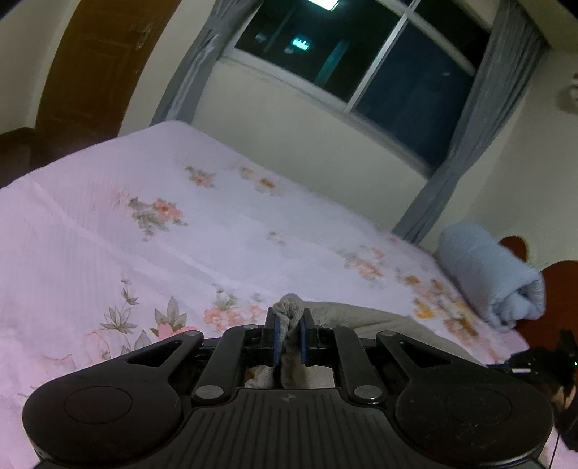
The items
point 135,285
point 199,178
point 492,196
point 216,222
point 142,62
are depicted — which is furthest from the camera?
point 492,196

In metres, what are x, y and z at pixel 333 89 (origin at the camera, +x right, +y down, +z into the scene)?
(0.267, -0.963, 1.400)

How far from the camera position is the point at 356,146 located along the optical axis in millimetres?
1530

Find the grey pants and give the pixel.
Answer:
(289, 309)

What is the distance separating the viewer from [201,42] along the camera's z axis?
1.01 m

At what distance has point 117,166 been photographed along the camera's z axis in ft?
1.45

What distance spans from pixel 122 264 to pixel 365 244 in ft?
2.44

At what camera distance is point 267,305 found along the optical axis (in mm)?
376

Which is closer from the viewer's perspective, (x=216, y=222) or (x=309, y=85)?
(x=216, y=222)

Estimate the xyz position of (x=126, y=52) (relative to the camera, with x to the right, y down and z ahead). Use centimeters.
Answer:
(-95.2, -115.5, 103.8)

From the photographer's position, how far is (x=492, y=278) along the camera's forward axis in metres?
0.89

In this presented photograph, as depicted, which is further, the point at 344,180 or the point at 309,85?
the point at 344,180

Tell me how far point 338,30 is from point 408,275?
1465 mm

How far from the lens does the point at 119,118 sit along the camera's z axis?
1228mm

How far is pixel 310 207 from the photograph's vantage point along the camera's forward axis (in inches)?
35.53

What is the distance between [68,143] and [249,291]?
1.79 meters

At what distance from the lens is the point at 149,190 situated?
44.9 centimetres

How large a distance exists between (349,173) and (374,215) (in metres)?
0.34
